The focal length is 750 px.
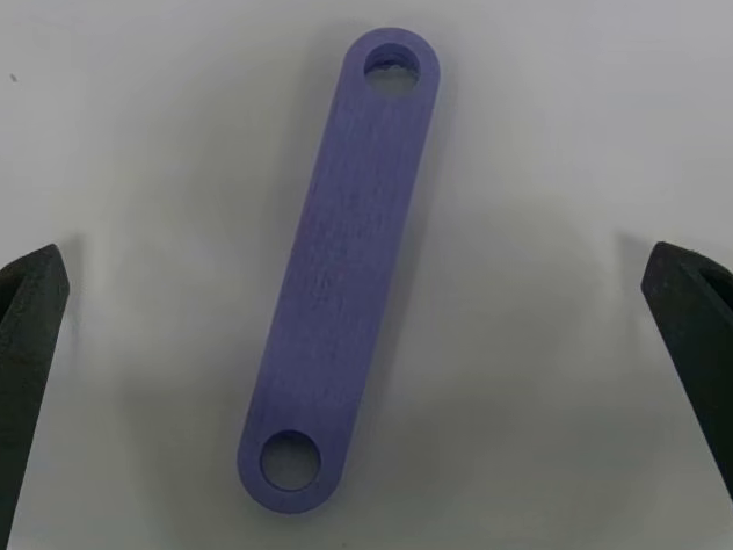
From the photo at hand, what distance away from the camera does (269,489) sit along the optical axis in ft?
0.40

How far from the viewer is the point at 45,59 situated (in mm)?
141

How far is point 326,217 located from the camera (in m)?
0.13

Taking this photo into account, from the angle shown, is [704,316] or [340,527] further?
[340,527]

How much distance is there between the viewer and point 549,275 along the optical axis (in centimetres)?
13.9

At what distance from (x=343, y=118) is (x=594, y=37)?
0.05 m

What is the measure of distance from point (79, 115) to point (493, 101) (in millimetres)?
79

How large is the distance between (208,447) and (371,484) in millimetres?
29

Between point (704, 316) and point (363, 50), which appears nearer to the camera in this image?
point (704, 316)

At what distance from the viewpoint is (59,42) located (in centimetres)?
14.2

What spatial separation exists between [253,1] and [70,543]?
0.11m

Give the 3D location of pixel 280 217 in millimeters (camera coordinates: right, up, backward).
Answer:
(-16, 10, -137)

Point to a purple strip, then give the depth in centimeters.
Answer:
(340,269), 12.9 centimeters

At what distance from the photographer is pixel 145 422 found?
128 mm

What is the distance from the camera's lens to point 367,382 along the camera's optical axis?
132mm

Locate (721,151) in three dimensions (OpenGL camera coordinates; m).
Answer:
(0.066, 0.023, -0.147)

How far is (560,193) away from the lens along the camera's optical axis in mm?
143
